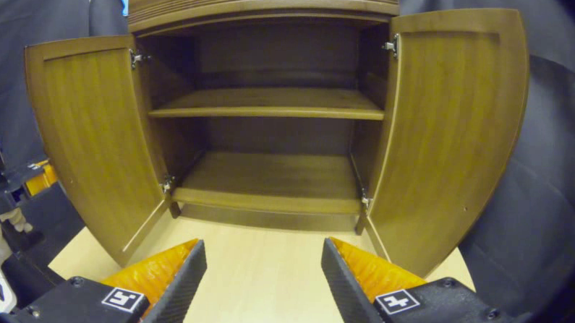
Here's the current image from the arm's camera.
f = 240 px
Who's farther from the camera here, point (279,309) or the table @ (263,278)? -> The table @ (263,278)
closest to cam between point (273,249) and point (248,71)? -> Point (273,249)
Which sits further from the lens, point (385,245) or point (96,64)? -> Point (385,245)
Estimate the camera's range to point (283,70). Use m. -> 0.687 m
What's the camera's distance to point (364,282), in m? -> 0.094 m
